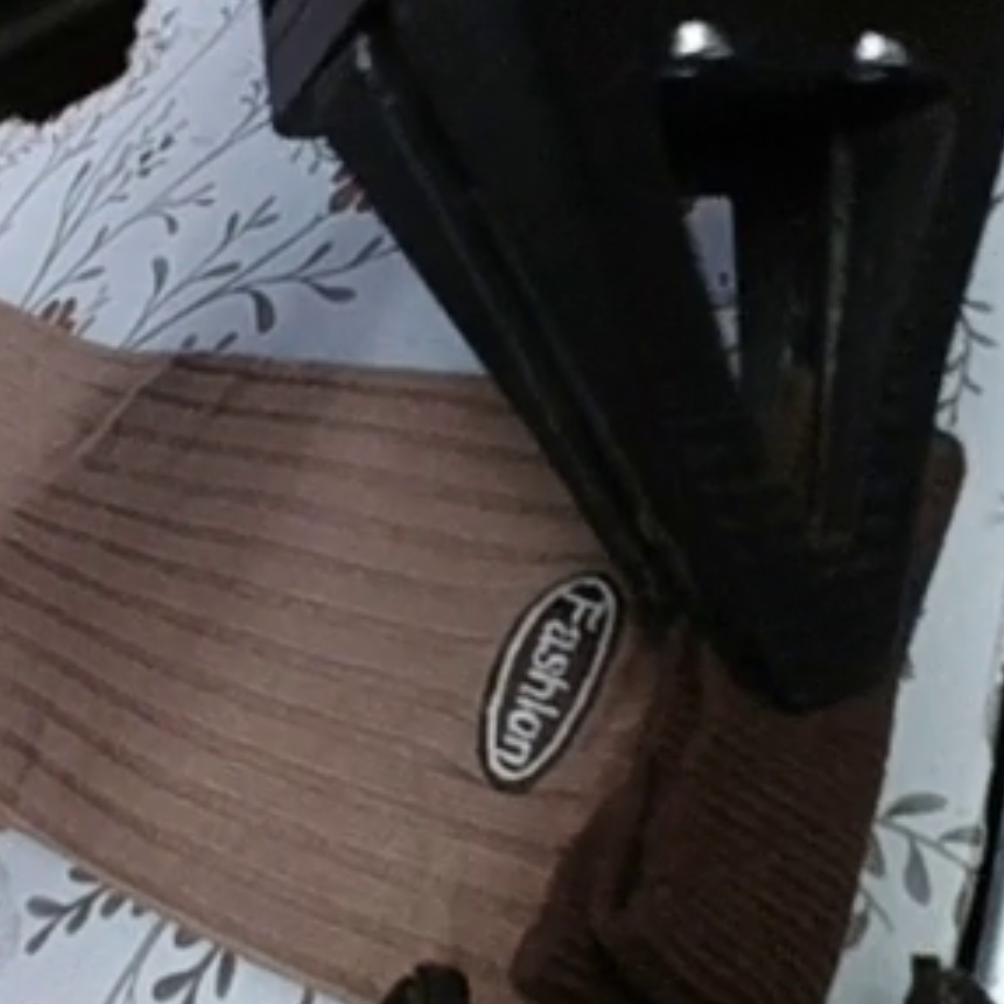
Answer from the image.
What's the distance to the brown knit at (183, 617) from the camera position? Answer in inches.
5.8 inches

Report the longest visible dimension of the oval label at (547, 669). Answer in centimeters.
2.7 centimeters

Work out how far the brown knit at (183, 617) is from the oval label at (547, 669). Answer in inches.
2.1 inches

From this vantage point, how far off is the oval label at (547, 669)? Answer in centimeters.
13.4 centimeters

